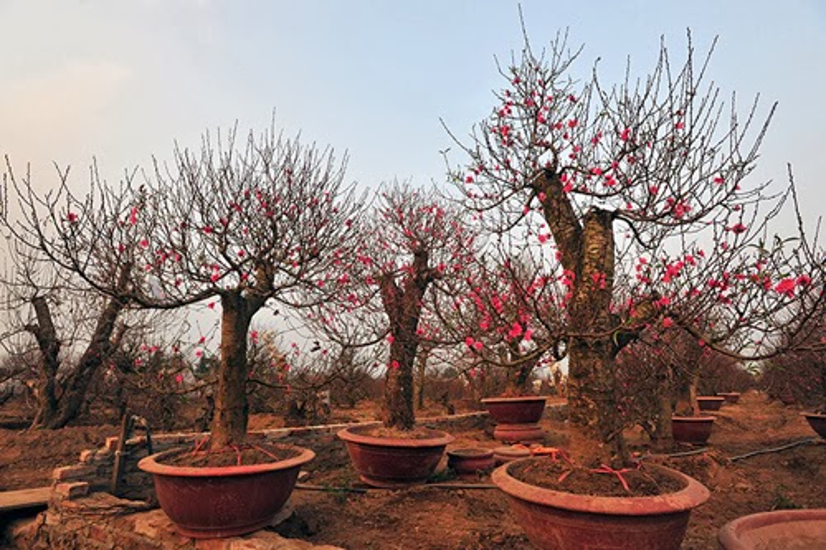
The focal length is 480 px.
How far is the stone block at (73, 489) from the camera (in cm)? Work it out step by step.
Opposite edges: (53, 492), (89, 489)
True size ≈ 37.0 cm
Size in the image = √((89 - 53)² + (492 - 489)²) = 36 px
Distance = focal length · true size / size in the image = 480 · 37.0 / 36 = 493.3 cm
